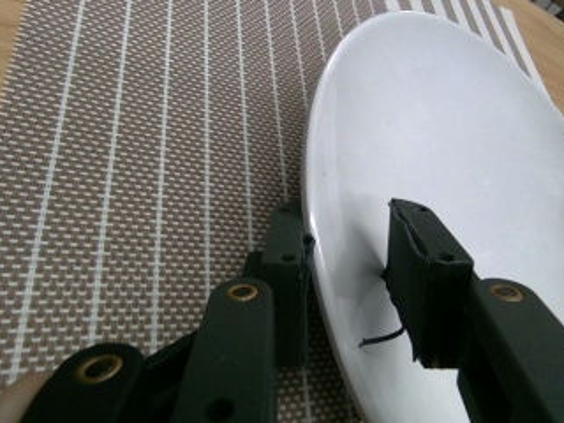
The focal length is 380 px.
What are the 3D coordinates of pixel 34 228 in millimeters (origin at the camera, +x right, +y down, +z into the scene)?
(-56, 4, 92)

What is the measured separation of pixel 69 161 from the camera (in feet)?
0.332

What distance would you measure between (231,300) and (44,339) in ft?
0.150

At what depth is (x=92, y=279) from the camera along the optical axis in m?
0.092

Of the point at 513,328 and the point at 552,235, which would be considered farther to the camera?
the point at 552,235

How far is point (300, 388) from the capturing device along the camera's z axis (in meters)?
0.101

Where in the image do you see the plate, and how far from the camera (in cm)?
(460, 168), 16.3 cm

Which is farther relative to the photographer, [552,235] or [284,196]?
[552,235]

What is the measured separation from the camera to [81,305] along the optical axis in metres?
0.089

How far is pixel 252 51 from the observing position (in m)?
0.146

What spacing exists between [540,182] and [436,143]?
0.241 ft

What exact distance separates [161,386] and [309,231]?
4.1 cm

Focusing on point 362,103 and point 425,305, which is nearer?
point 425,305

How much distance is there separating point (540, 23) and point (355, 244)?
36.2 centimetres

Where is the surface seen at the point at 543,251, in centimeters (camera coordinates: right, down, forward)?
(12.4, 1.9, 17.0)

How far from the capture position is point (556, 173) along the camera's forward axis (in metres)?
0.187

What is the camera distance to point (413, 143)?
0.481 feet

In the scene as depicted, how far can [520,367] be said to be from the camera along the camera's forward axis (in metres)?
0.048
